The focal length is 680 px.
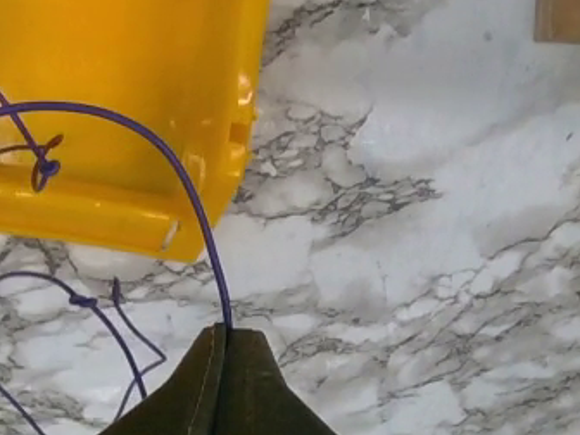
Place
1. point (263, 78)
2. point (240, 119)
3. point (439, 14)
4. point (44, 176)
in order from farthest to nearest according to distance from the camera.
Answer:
1. point (439, 14)
2. point (263, 78)
3. point (44, 176)
4. point (240, 119)

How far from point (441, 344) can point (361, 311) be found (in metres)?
0.051

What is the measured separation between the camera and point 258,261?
328 millimetres

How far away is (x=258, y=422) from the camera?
8.9cm

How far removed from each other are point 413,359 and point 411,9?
178 mm

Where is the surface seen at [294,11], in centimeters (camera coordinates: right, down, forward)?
(0.2, -9.5, 31.8)

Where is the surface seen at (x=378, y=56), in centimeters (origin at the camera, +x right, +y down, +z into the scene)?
(4.2, -7.7, 33.3)

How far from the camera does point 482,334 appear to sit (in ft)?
1.210

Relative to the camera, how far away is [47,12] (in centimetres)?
28.6

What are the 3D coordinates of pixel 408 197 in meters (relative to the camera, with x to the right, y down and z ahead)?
(0.059, -0.010, 0.346)

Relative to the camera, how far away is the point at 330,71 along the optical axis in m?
0.327

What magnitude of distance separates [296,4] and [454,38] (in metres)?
0.083

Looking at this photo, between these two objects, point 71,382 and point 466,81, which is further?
point 466,81

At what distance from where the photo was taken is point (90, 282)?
12.06 inches

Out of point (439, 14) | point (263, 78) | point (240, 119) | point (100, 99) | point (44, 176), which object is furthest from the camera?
point (439, 14)

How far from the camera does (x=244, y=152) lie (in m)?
0.241

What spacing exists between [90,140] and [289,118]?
0.302 feet

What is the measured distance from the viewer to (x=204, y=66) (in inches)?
11.10

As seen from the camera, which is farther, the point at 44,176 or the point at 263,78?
the point at 263,78

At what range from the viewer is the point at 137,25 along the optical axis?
0.974ft

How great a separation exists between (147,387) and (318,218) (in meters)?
0.117

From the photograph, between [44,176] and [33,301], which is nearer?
[44,176]

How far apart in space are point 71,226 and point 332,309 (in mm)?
139
